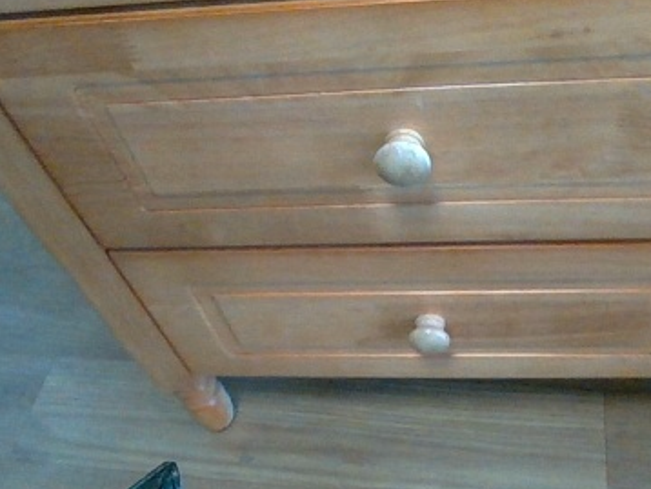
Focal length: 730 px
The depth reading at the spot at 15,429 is 686 mm.
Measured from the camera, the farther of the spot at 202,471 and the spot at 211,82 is the spot at 202,471.
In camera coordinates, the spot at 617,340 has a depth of 443 mm.
